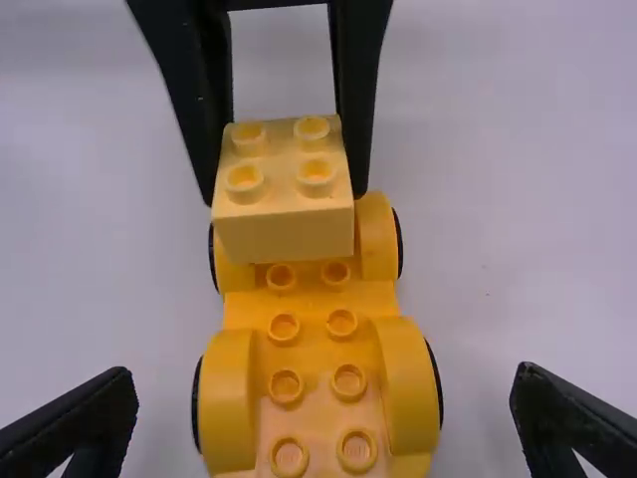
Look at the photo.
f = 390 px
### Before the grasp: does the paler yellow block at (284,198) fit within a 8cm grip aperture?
Yep.

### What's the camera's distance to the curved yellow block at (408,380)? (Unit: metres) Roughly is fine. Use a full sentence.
The curved yellow block at (408,380) has a depth from the camera of 0.09m.

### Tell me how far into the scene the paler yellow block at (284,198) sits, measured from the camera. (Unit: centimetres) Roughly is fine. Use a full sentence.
In camera coordinates, the paler yellow block at (284,198) has a depth of 9cm.

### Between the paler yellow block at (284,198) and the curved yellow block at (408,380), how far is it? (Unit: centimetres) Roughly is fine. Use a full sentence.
The 3D distance between the curved yellow block at (408,380) and the paler yellow block at (284,198) comes to 5cm.

